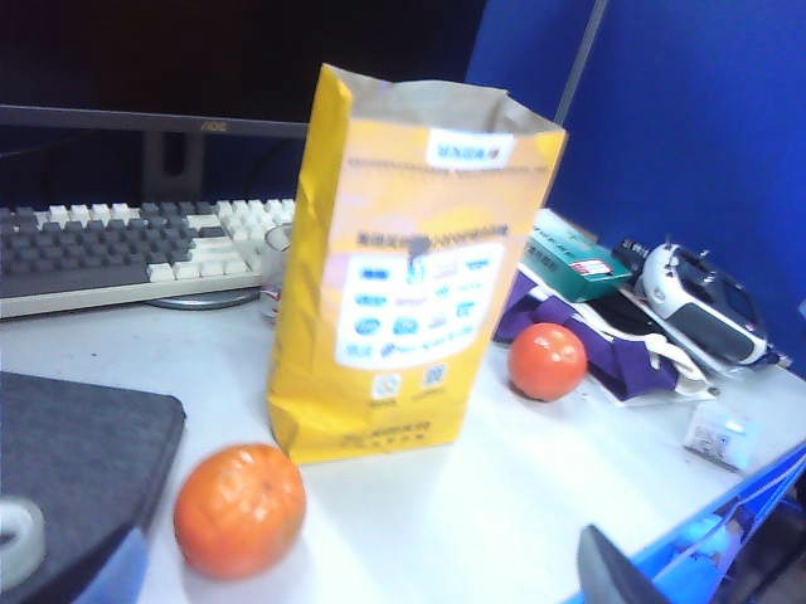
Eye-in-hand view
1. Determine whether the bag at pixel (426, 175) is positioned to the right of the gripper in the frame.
Yes.
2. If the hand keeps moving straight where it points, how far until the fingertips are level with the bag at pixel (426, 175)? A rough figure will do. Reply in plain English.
The gripper's remaining advance to be level with the bag at pixel (426, 175) is 25 centimetres.
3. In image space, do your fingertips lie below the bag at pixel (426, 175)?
Yes.
